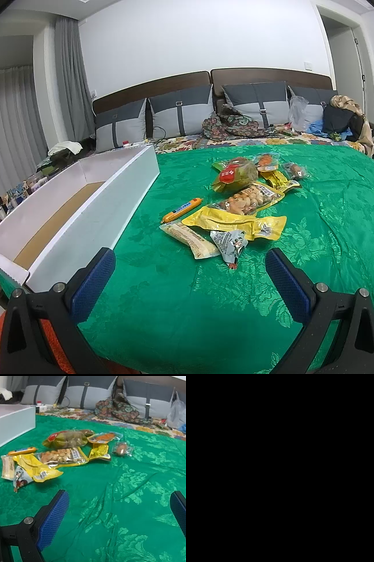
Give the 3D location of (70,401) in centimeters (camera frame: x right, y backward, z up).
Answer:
(-26.5, -138.7, 71.8)

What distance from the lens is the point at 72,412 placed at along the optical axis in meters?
1.215

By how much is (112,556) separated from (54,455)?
0.266 m

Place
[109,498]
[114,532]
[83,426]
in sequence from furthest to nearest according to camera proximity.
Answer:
[83,426], [109,498], [114,532]

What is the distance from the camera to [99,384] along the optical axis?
129.9 cm

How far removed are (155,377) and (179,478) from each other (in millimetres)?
1442

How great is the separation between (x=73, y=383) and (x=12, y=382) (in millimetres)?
1003

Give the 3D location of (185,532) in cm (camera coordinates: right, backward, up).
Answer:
(5.9, -7.2, -4.5)

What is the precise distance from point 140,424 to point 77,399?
73.8 centimetres

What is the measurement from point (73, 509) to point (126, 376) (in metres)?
1.578

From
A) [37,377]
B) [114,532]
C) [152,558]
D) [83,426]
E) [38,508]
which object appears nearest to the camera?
[152,558]

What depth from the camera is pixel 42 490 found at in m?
0.275

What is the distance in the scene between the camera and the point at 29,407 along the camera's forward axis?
521 mm

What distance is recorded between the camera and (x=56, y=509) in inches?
3.73

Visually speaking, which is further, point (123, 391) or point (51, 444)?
point (123, 391)

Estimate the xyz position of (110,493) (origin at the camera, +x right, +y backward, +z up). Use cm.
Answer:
(3.5, -28.6, -5.2)

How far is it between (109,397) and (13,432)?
1.179m

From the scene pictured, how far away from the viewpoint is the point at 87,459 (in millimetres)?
367

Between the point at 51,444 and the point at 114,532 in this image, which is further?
the point at 51,444

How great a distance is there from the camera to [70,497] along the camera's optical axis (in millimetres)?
268

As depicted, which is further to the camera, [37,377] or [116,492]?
[37,377]

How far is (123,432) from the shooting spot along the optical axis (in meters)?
0.629

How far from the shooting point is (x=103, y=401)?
1.242 meters
